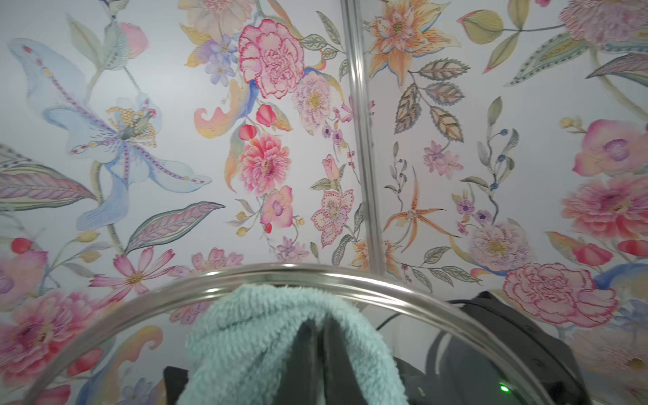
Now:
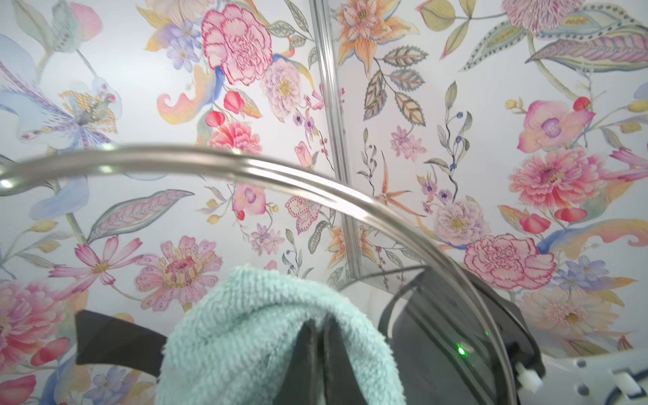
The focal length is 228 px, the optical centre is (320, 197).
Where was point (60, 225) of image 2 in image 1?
[102, 236]
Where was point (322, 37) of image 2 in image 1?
[354, 49]
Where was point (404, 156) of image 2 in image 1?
[438, 172]
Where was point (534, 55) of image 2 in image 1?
[597, 70]
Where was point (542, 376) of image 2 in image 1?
moved
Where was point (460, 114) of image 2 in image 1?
[504, 132]
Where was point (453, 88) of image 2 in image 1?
[497, 104]
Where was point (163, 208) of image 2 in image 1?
[196, 220]
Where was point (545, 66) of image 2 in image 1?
[611, 82]
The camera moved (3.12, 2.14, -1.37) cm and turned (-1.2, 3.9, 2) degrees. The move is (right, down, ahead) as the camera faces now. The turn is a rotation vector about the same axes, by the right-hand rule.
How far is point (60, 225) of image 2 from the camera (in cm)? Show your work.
Same point in image 1: (102, 236)
Lens distortion: small
With the camera's turn undone = (102, 236) rotated by (1.2, -3.9, -2) degrees = (73, 242)
Disparity in y = 242 - 225 = 17 px
Pixels from centre = 242 - 197 = 45 px
Depth = (focal length · move down - pixels from centre · move ahead) / disparity = (228 · 2.14 - 45 · (-1.37)) / 17 = (487.92 - (-61.65)) / 17 = 549.57 / 17 = 32.3 cm
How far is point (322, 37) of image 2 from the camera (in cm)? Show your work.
Same point in image 1: (354, 49)
Lens distortion: small, but non-square pixels can throw off triangulation
Estimated depth ≈ 63.4 cm
